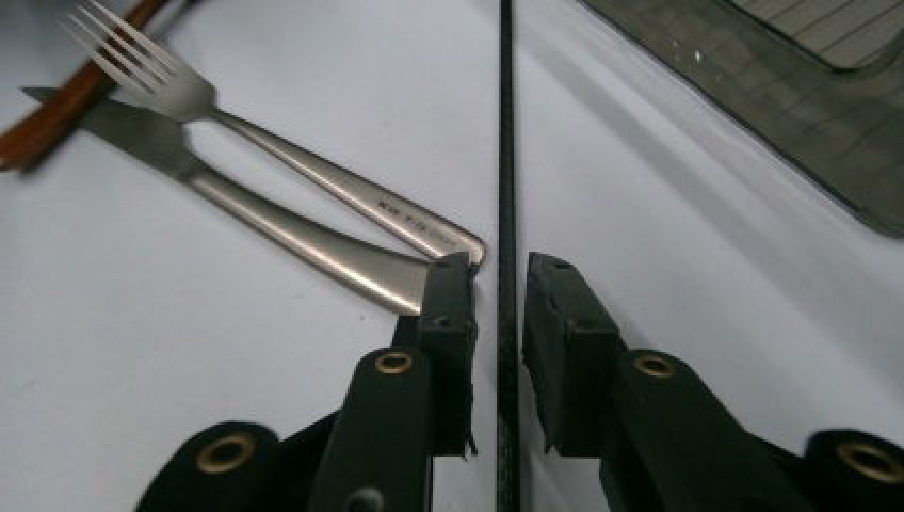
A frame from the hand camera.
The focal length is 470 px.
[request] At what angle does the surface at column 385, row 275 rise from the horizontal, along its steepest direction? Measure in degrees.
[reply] About 0°
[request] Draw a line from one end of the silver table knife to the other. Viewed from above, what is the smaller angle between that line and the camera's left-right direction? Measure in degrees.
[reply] About 33°
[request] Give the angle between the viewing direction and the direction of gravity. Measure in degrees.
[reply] About 28°
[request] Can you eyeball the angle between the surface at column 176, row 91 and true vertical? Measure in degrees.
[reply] About 85°
